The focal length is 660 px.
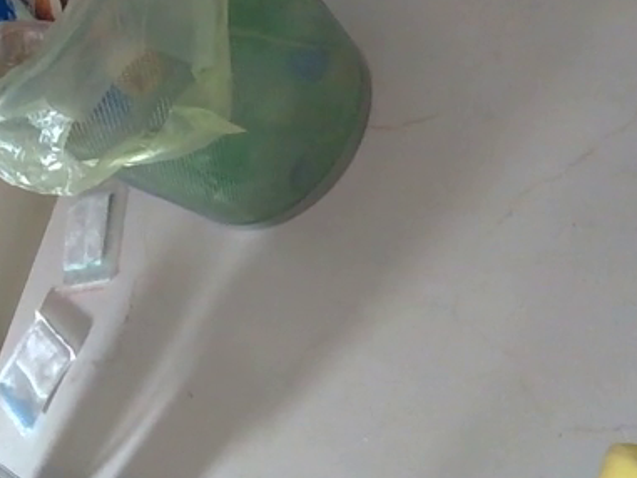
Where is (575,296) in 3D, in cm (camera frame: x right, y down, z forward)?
(16.4, 3.7, 43.4)

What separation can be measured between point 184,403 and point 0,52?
334 millimetres

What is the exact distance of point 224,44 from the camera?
0.399 meters

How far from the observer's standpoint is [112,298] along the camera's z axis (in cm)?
67.2

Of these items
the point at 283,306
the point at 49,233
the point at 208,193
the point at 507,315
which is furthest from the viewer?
the point at 49,233

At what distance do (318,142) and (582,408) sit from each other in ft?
0.873

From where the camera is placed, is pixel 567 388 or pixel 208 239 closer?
pixel 567 388

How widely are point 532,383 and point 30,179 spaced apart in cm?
34.6

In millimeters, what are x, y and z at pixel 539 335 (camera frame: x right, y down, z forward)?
(142, 62, 438)

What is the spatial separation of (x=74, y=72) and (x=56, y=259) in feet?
1.539

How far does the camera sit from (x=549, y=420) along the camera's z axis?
41.8 cm

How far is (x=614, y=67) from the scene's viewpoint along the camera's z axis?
1.543ft

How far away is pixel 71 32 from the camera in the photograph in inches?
12.62

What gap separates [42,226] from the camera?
0.832 m

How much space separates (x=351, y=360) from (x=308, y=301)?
0.065 metres

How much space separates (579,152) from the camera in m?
0.463

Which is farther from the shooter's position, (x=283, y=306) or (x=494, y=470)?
(x=283, y=306)

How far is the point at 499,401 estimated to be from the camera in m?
0.437

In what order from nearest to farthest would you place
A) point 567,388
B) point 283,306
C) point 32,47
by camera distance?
point 32,47
point 567,388
point 283,306

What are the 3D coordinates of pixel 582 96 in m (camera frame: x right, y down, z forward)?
(0.184, -0.100, 0.475)

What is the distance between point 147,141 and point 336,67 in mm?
182

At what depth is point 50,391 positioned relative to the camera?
0.673 m

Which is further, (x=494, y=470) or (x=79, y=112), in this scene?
(x=494, y=470)
